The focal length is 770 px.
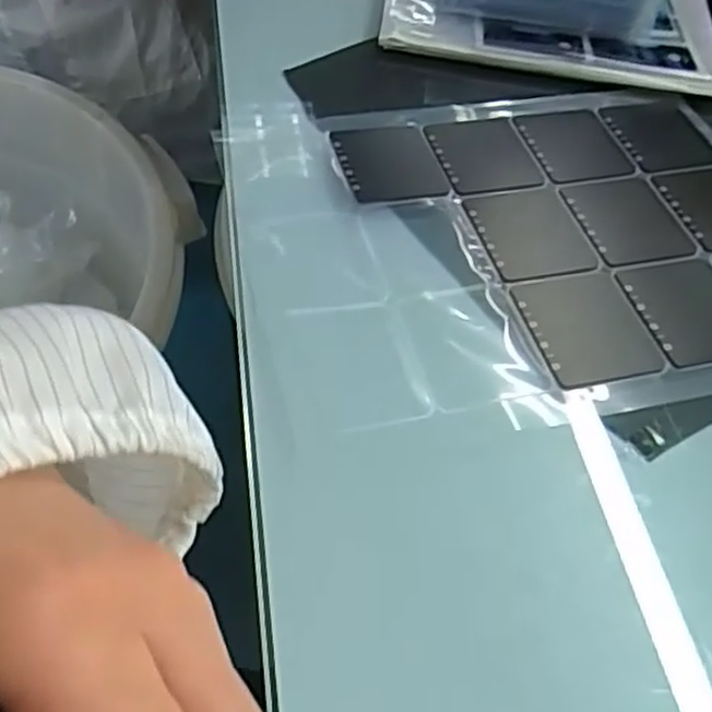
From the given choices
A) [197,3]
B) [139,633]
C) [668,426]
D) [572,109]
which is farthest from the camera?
[197,3]

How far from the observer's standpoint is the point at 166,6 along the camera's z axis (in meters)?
0.907

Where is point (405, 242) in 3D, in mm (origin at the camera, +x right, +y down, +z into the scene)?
(23, -54, 363)

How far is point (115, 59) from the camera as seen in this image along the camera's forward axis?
827 millimetres

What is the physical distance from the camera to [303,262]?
342 mm

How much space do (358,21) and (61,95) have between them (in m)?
0.325

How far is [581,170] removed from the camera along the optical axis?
0.405 meters

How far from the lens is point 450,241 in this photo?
36.6cm

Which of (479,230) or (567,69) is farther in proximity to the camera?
(567,69)

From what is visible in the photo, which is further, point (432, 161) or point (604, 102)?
point (604, 102)

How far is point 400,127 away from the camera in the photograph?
41.1 cm

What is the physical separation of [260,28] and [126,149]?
8.33 inches

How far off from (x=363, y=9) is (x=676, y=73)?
21.2cm

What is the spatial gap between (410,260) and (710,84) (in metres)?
0.229

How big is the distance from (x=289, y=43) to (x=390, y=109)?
167mm

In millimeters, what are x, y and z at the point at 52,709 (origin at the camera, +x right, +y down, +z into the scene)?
(-46, 54, 117)

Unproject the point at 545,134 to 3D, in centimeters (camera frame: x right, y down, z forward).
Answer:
(10.3, -12.1, 42.4)

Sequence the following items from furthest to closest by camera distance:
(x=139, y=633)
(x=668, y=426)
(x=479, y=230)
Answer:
(x=479, y=230) > (x=668, y=426) > (x=139, y=633)

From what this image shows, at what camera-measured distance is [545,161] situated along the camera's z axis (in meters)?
0.406

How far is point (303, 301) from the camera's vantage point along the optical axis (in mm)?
326

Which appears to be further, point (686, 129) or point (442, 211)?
point (686, 129)

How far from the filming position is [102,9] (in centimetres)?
82.3

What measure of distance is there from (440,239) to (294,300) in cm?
8.3
